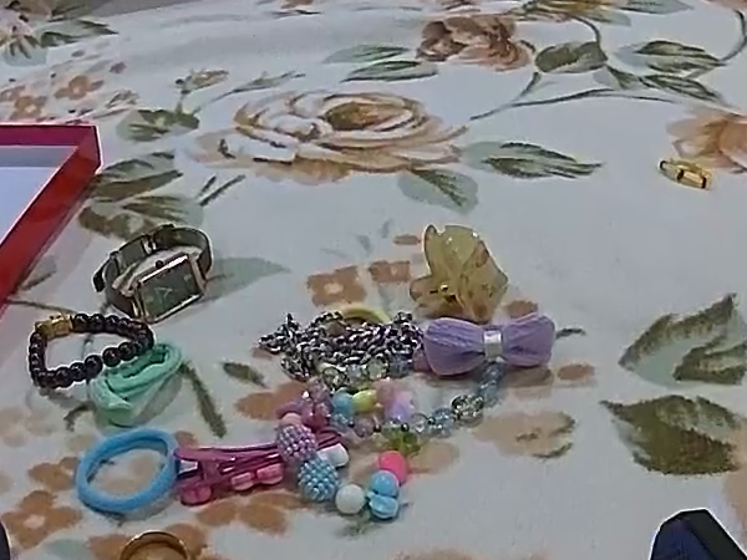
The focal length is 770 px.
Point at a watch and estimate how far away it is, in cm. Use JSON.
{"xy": [156, 275], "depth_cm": 36.6}
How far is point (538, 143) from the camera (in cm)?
43.0
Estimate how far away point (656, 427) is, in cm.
25.5
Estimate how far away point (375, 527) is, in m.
0.235
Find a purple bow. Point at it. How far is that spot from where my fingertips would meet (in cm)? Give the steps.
Where the fingertips would meet: pixel (332, 499), depth ≈ 12.9 cm
Purple bow: pixel (452, 342), depth ≈ 28.1 cm
Ahead = object depth - fingertip depth = 28.1 - 12.9 = 15.2 cm
Right of the fingertips ≈ 4.6 cm
Down from the fingertips ≈ -1.6 cm
Total distance = √(ahead² + right² + down²) = √(15.2² + 4.6² + (-1.6)²) = 16.0 cm
